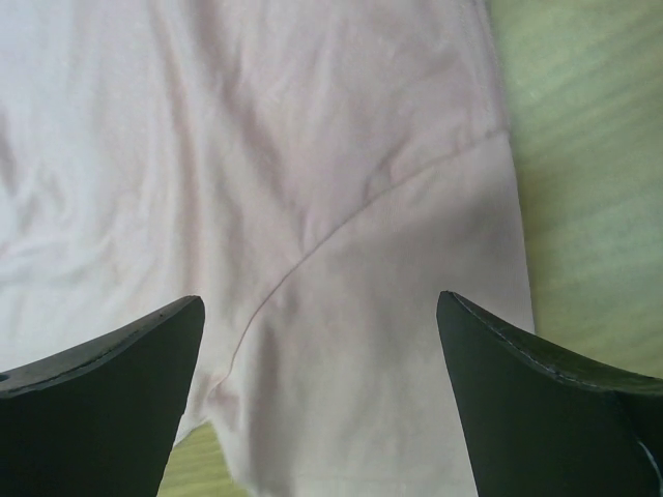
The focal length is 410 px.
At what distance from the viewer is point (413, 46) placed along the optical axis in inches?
6.64

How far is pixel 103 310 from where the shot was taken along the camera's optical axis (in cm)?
27.9

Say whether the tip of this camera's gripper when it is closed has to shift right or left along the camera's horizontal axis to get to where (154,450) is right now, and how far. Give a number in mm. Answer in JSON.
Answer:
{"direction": "left", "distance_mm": 43}

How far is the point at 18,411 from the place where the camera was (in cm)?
6.3

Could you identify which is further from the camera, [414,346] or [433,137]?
[414,346]

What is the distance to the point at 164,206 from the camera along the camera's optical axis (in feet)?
0.780

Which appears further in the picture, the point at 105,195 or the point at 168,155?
the point at 105,195

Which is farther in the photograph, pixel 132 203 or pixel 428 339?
pixel 132 203

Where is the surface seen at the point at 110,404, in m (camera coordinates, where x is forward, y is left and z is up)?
(0.088, 0.049, -0.033)

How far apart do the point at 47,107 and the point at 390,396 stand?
0.271 metres

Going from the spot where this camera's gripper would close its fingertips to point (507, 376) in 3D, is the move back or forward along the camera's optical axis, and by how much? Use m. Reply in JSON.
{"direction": "back", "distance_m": 0.058}

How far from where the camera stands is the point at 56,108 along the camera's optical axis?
253 millimetres

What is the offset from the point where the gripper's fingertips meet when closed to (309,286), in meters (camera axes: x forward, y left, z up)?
(0.063, 0.007, 0.001)

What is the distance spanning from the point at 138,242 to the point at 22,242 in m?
0.116

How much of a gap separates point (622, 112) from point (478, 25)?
0.205 feet

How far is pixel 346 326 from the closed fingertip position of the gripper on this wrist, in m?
0.064

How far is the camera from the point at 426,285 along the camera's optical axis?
7.43 inches

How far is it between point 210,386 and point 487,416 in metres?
0.195

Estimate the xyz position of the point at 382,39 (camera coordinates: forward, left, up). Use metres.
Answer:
(0.172, -0.021, 0.090)

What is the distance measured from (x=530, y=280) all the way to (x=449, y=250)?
0.036 m

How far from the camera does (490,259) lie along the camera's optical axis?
17.5 cm

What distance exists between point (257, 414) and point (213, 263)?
0.095 meters

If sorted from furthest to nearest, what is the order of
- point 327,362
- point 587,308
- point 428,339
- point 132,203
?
point 132,203, point 327,362, point 428,339, point 587,308

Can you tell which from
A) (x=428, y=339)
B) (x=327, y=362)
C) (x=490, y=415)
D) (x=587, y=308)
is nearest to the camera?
(x=490, y=415)

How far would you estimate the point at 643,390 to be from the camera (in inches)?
2.40

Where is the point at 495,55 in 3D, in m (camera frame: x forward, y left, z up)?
(0.158, -0.063, 0.077)

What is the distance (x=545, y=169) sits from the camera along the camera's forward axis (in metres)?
0.160
